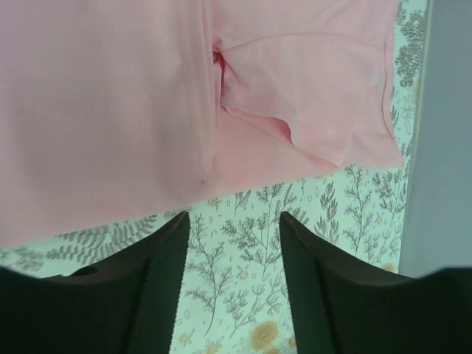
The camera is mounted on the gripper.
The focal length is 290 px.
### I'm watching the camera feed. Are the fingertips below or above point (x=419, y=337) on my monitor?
Above.

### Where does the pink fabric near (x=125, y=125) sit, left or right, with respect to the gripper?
Left.

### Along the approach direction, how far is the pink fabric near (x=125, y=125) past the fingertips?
3.8 in.

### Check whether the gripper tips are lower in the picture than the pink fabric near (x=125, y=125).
Yes.

